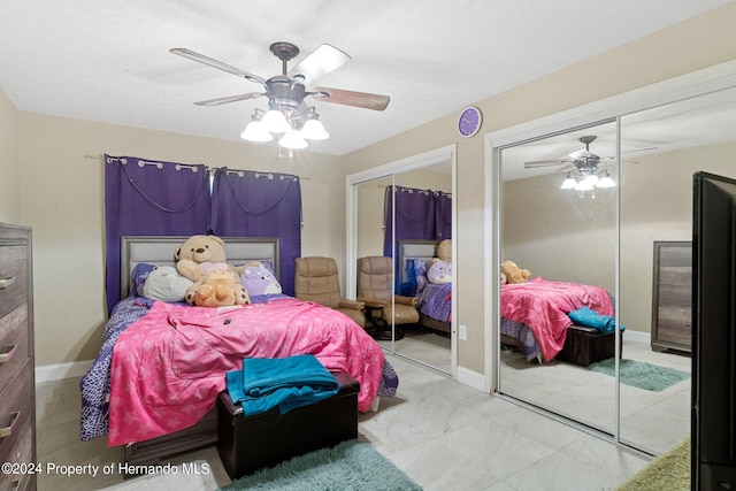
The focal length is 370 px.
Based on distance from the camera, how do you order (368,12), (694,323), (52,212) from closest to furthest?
(694,323), (368,12), (52,212)

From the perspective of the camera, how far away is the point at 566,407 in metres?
2.61

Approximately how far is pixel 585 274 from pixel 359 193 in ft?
9.75

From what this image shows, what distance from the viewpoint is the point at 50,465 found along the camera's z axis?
2.08 meters

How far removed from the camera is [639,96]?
84.0 inches

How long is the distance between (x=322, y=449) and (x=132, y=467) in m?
1.03

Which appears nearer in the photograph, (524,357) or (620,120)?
(620,120)

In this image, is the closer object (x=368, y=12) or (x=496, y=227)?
(x=368, y=12)

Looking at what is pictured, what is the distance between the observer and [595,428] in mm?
2393

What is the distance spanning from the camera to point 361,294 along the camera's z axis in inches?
185

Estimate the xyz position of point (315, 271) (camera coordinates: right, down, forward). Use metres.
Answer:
(-0.65, 0.33, 4.58)

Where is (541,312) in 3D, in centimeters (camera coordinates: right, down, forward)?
(138, 53, 294)

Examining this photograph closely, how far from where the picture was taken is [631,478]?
0.67m

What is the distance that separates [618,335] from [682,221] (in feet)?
2.49

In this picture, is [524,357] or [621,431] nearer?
[621,431]

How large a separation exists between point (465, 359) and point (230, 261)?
8.89 feet

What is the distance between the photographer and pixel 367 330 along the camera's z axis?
4449 mm

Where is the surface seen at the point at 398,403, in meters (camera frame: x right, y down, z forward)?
(0.23, 1.21, 2.83)

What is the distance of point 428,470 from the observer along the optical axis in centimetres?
201

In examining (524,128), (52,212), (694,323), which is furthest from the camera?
(52,212)

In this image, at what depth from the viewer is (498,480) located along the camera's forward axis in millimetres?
1926

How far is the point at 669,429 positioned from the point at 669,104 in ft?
6.04

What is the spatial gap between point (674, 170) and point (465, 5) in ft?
4.94
